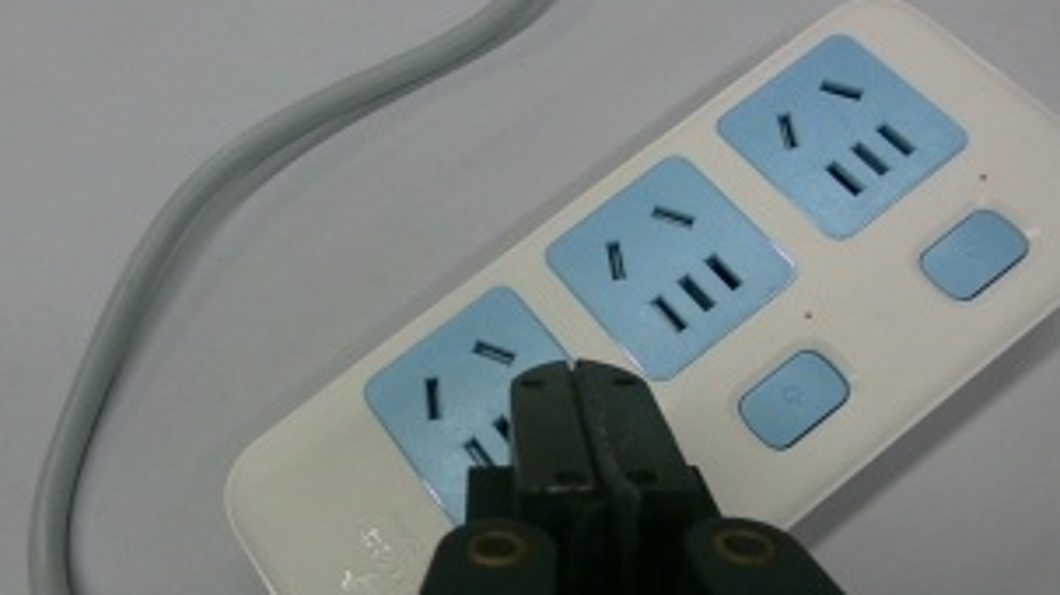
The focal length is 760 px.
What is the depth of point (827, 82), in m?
0.15
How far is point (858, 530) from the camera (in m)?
0.15
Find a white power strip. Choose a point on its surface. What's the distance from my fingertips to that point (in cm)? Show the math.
Where the fingertips would meet: pixel (575, 422), depth ~ 11.4 cm
White power strip: pixel (837, 239), depth ~ 13.6 cm
Ahead = object depth - fingertip depth = 13.6 - 11.4 = 2.2 cm
Right of the fingertips ~ 4.9 cm
Down from the fingertips ~ -3.1 cm
Distance = sqrt(ahead**2 + right**2 + down**2) = sqrt(2.2**2 + 4.9**2 + (-3.1)**2) = 6.2 cm
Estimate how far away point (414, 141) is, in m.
0.19
